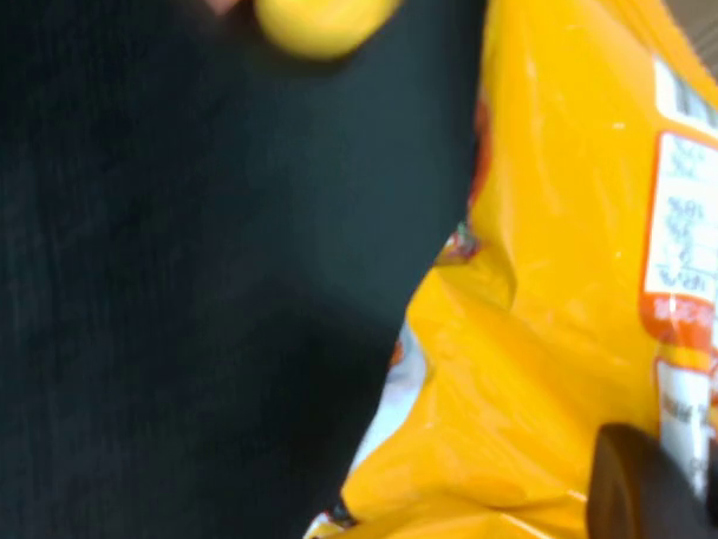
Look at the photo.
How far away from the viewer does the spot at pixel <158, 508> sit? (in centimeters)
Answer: 28.0 cm
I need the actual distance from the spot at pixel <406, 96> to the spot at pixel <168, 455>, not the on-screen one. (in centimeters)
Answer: 18.9 cm
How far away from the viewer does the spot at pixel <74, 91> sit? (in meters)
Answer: 0.279 m
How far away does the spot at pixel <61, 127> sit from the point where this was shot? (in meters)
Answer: 0.277 m
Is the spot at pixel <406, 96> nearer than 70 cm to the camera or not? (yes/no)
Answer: yes
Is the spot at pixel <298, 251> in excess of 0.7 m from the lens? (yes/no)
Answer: no
